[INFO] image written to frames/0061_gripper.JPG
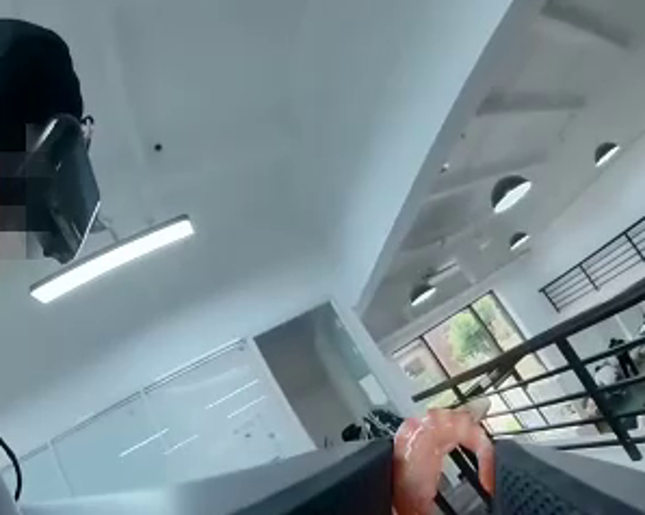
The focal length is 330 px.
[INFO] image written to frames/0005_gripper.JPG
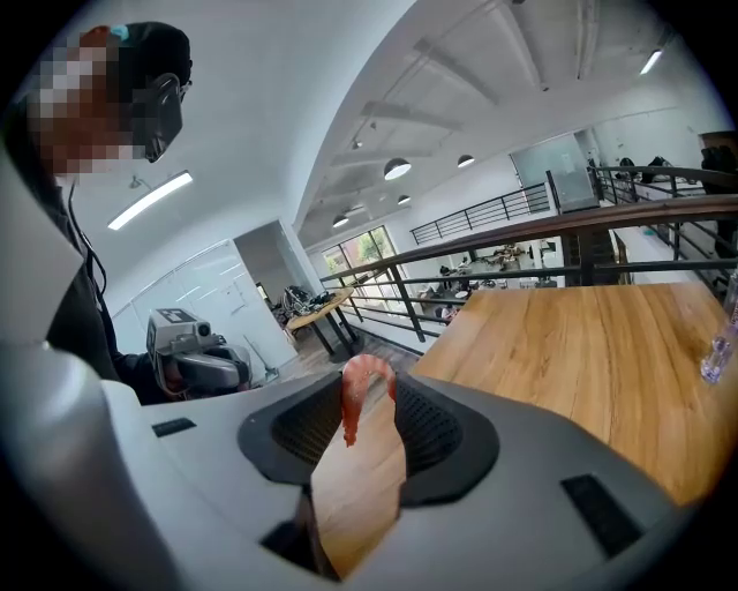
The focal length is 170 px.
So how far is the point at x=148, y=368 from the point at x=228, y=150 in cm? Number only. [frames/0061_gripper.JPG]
195
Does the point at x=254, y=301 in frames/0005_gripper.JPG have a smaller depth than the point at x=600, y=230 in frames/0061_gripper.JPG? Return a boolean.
true
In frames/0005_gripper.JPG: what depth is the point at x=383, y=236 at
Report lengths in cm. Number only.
725
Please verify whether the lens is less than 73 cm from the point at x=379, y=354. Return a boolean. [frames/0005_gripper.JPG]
false
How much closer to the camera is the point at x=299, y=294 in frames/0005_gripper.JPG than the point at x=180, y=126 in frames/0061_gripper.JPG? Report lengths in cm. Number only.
44
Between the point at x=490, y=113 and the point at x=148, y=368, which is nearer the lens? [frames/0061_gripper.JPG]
point at x=148, y=368
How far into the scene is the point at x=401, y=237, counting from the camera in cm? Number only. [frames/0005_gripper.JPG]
723
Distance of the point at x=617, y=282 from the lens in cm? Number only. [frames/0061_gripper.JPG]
472
